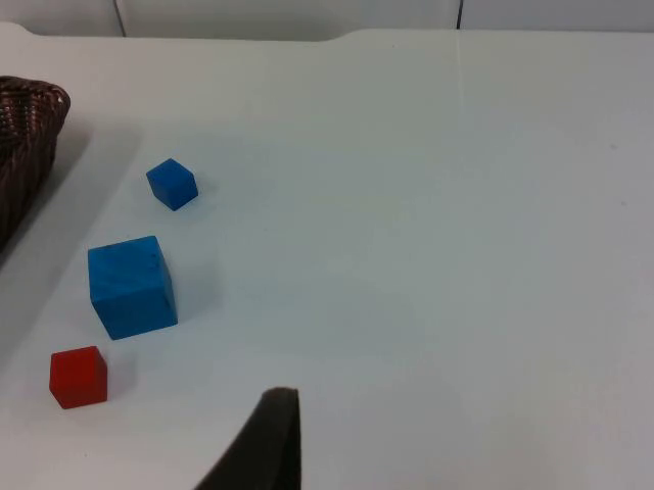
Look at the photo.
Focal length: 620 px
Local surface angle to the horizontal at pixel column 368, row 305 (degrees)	0
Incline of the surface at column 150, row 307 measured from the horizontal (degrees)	89
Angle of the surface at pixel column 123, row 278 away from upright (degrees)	88
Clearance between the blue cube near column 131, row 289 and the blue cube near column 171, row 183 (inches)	3
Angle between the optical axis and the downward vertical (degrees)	42
